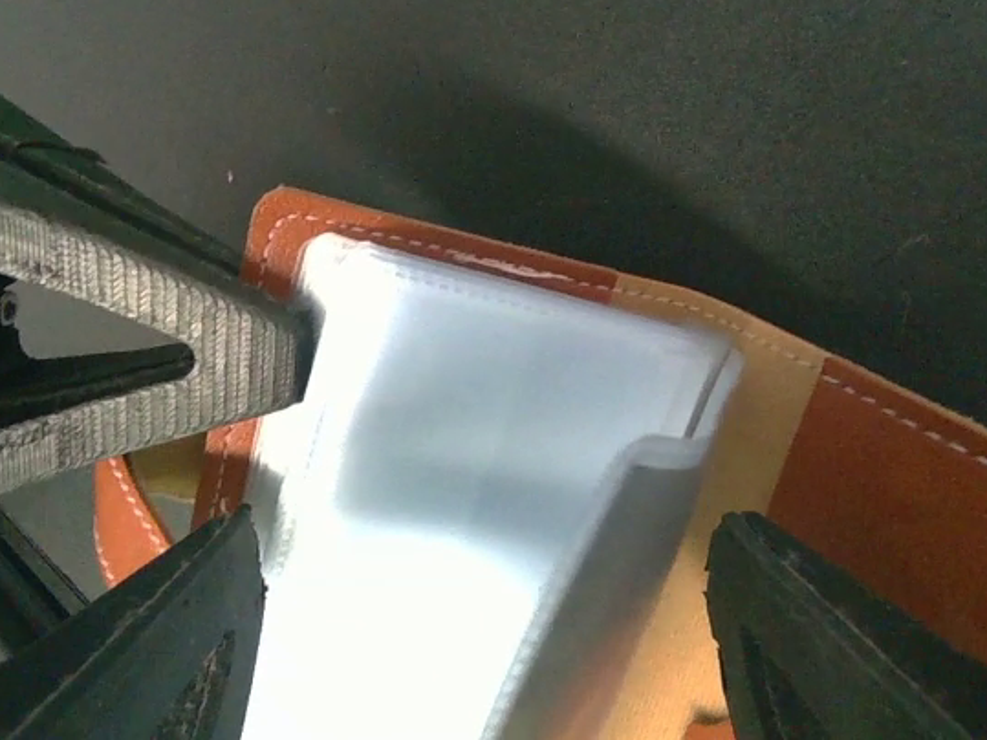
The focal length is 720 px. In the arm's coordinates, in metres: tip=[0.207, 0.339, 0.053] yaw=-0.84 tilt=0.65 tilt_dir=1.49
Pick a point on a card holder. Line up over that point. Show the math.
Card holder: at (442, 478)
Spot straight below the gripper: (530, 522)
Error right in the picture ≈ -0.012 m
Error up in the picture ≈ 0.006 m
Picture right, in the arm's axes = (cos(yaw), sin(yaw)) = (cos(-0.84), sin(-0.84)) = (0.667, -0.745)
Picture up, in the arm's axes = (-sin(yaw), cos(yaw)) = (0.745, 0.667)
Move = error right * picture right + error up * picture up = -0.012 * (0.667, -0.745) + 0.006 * (0.745, 0.667) = (-0.004, 0.013) m
New position = tip + move = (0.207, 0.339) + (-0.004, 0.013) = (0.203, 0.352) m
Distance to move = sqrt((-0.004)^2 + 0.013^2) = 0.014 m
Lined up to begin with (within 0.02 m)? 0.014 < 0.02, so yes
